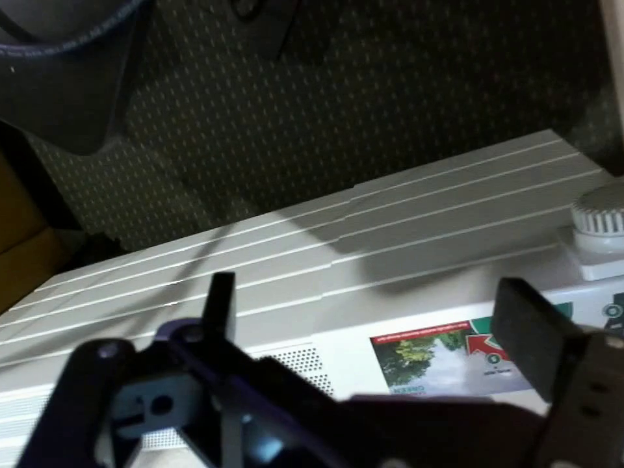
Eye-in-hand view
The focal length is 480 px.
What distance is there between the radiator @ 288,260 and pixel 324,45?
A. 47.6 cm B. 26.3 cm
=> A
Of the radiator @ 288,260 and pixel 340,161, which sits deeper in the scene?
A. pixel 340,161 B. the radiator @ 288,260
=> A
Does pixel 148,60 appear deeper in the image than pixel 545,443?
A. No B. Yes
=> B
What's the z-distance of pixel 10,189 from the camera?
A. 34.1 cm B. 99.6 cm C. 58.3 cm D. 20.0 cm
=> B
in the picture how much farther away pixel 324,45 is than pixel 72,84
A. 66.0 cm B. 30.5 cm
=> A
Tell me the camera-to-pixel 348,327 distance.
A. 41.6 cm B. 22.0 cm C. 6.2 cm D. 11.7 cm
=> A
